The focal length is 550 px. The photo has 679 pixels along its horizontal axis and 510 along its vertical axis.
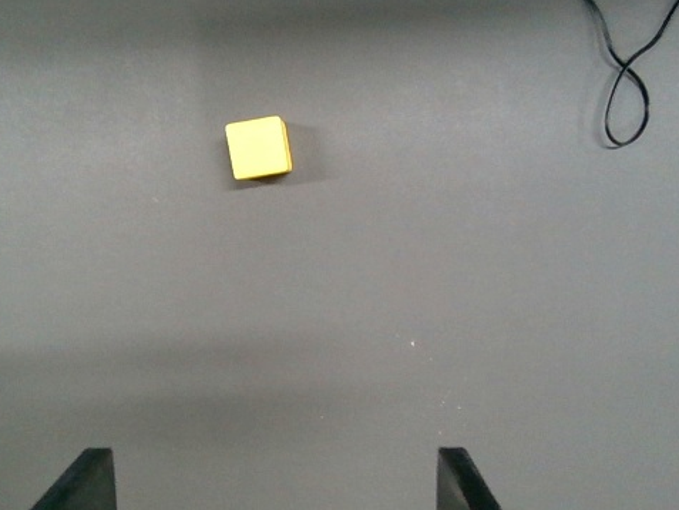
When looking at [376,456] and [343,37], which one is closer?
[343,37]

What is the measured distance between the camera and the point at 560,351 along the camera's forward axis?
57.1cm

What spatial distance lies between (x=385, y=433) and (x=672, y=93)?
432 millimetres

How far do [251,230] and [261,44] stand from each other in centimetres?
17.9

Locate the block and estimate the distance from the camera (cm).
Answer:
(258, 148), 49.5 cm

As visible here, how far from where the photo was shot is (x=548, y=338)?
1.866 feet

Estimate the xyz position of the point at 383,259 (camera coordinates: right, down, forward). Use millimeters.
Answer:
(43, 5, 558)

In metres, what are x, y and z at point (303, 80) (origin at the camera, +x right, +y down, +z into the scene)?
(-0.035, -0.168, 0.535)

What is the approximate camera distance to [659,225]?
554 millimetres

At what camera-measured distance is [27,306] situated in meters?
0.565

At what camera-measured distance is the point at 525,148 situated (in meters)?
0.544

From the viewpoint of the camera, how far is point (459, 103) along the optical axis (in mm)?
539

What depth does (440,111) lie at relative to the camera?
1.770ft

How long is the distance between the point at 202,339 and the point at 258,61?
285mm

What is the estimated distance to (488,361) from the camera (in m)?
0.572

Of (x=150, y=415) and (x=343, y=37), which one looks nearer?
(x=343, y=37)

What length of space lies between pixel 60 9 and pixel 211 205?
0.241 m
